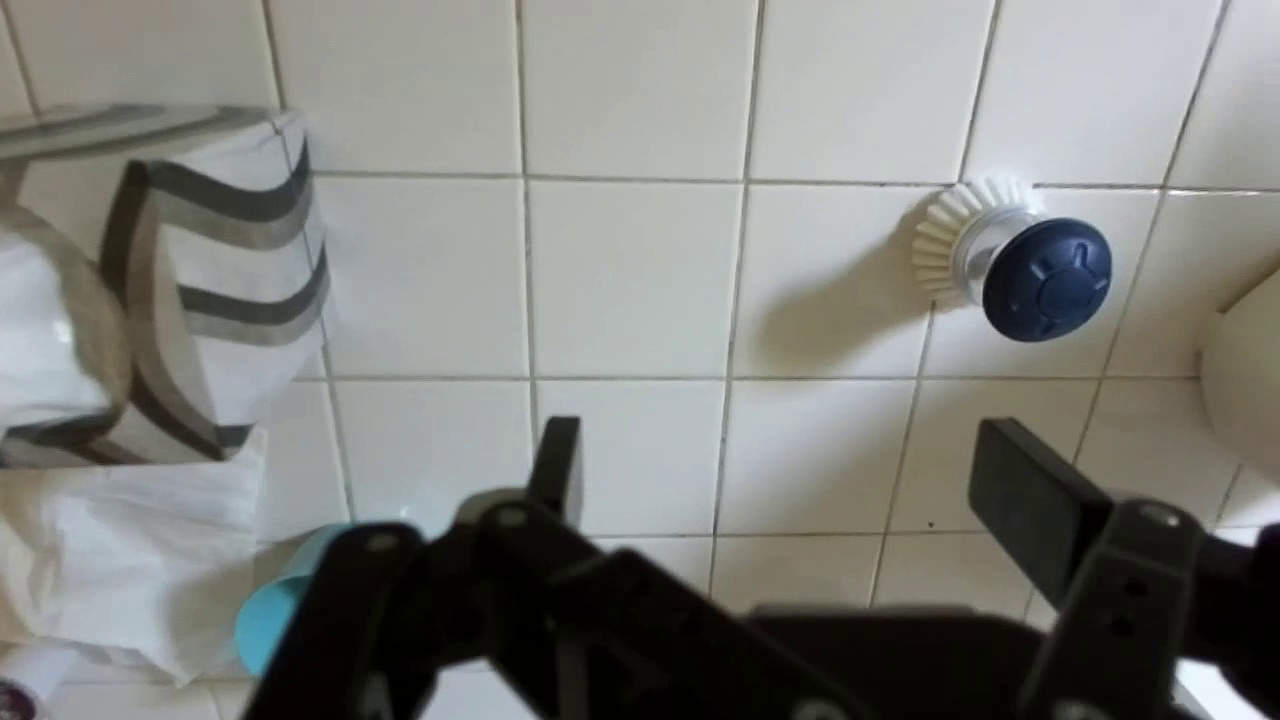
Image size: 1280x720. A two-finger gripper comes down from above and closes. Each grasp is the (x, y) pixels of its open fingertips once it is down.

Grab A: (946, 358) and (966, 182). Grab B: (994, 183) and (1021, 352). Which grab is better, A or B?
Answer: B

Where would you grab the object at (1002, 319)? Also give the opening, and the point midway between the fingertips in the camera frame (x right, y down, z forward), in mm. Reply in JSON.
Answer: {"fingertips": [[966, 335], [1082, 192]], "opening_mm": 80, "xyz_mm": [177, -44, 343]}

